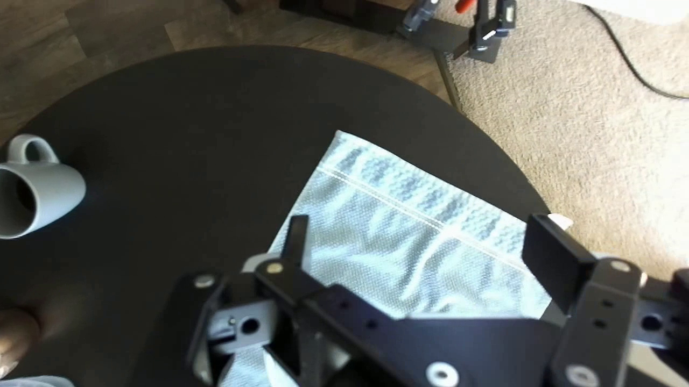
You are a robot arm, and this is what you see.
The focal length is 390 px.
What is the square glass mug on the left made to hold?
It's a round, opaque mug, for drinks.
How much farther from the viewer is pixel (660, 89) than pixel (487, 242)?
Approximately 0.73 m.
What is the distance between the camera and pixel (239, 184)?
It's about 0.56 m away.
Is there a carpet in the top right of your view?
Yes, a beige one.
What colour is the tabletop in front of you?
The tabletop is black.
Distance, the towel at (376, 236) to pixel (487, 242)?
Roughly 0.16 m.
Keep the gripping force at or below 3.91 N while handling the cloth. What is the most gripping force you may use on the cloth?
I may use at most 3.91 N of gripping force.
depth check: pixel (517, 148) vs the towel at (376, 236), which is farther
I'd go with pixel (517, 148).
